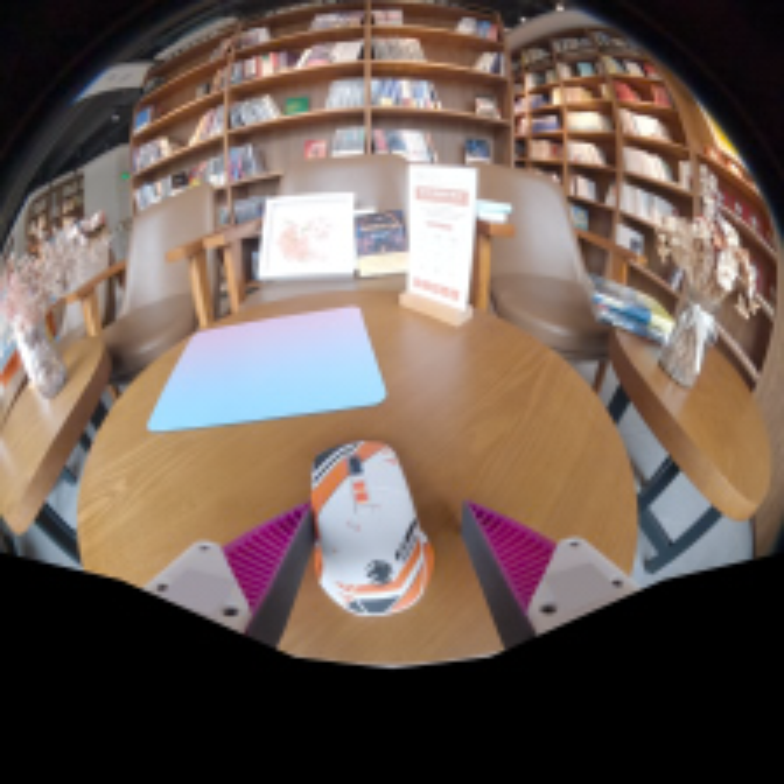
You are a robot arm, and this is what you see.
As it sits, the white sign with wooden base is 198 mm tall.
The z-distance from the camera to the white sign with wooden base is 327 mm.
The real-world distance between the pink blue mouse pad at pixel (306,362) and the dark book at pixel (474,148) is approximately 1890 mm.
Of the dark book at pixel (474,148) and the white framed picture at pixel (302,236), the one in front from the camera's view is the white framed picture.
